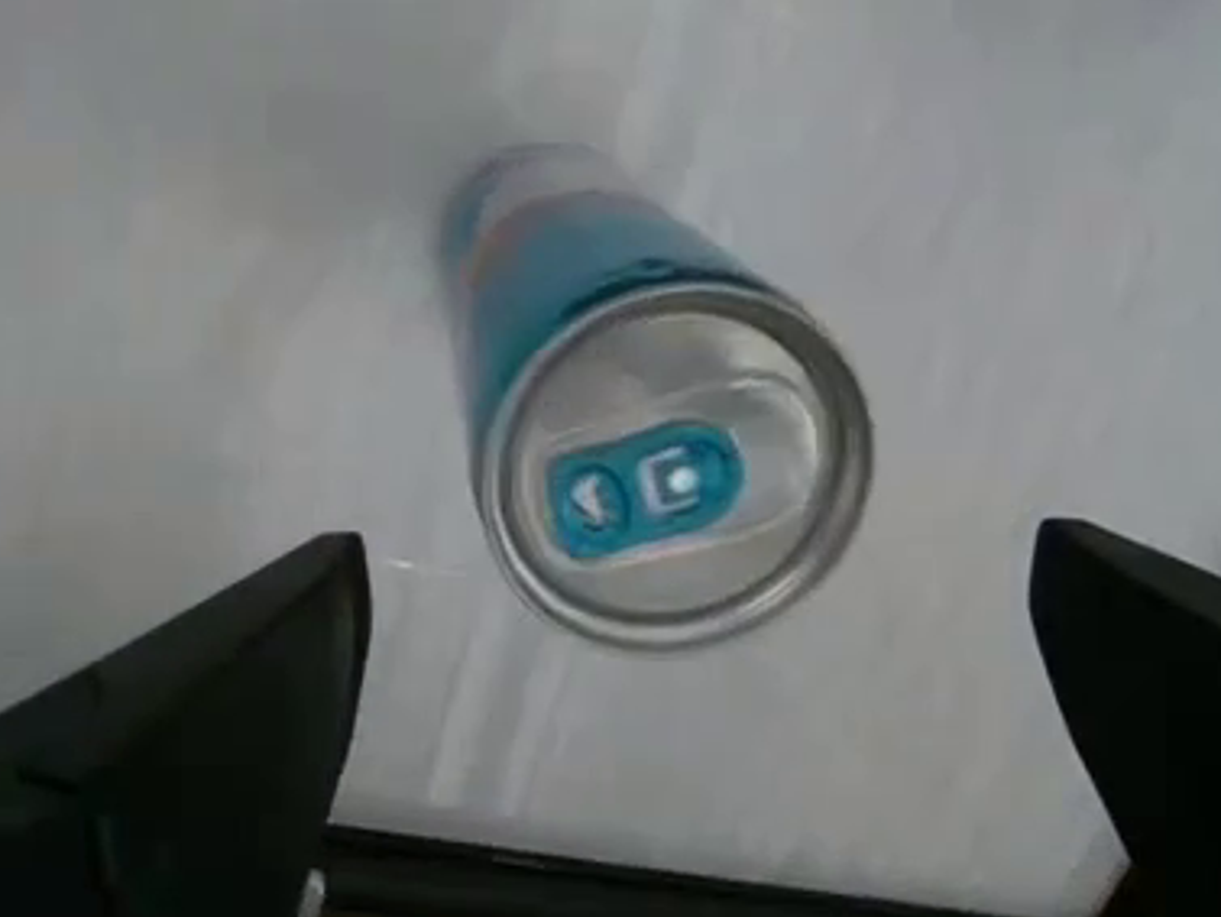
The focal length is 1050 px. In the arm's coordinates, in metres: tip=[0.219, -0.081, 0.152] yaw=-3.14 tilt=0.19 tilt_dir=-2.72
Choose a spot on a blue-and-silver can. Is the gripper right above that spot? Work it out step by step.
Blue-and-silver can: pixel (662, 464)
Where the gripper would land: (635, 502)
Error right in the image ≈ 0.003 m
Error up in the image ≈ 0.005 m
Image right, in the arm's axes = (cos(yaw), sin(yaw)) = (cos(-3.14), sin(-3.14)) = (-1.000, -0.002)
Image up, in the arm's axes = (-sin(yaw), cos(yaw)) = (0.002, -1.000)
Move = error right × image right + error up × image up = 0.003 × (-1.000, -0.002) + 0.005 × (0.002, -1.000) = (-0.003, -0.005) m
New position = tip + move = (0.219, -0.081) + (-0.003, -0.005) = (0.216, -0.086) m
Distance to move = √((-0.003)² + (-0.005)²) = 0.006 m
Lined up (within 0.02 m)? 0.006 < 0.02, so yes
